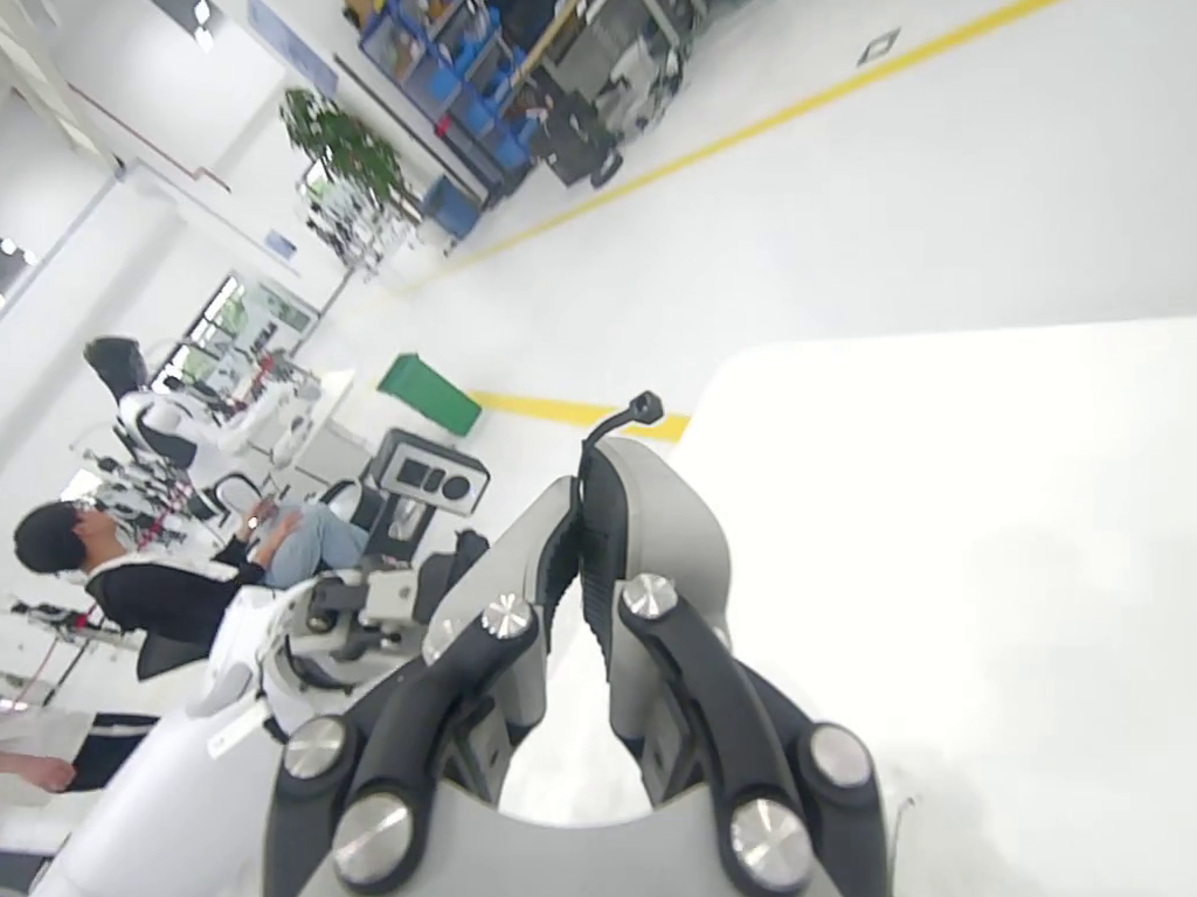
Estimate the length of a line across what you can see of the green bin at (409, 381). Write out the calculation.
Real span ≈ 48.6 cm
Edge pixels: (389, 368), (476, 418)
Span in the image = √((476 - 389)² + (418 - 368)²) = 100 px
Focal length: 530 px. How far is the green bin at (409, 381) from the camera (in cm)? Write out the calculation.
Distance = focal length × real span / span in the image = 530 × 48.6 / 100 = 257.6 cm
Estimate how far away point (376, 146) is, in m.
4.70
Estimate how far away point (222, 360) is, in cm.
566.2
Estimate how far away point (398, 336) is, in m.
4.67
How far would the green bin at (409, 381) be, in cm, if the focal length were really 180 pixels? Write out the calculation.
Distance = focal length × real span / span in the image = 180 × 48.6 / 100 = 87.5 cm
